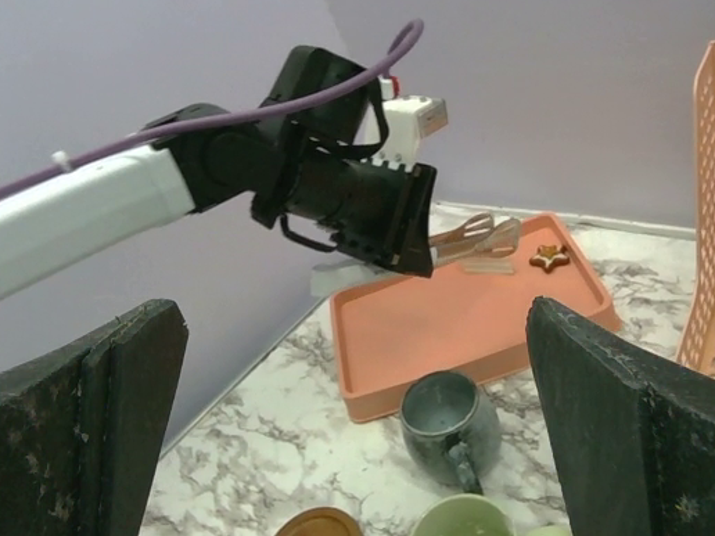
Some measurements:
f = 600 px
The left/right gap between the gripper fingers and the pale green mug measures 8.4 cm right.
The scene depth at the pale green mug is 50.2 cm.
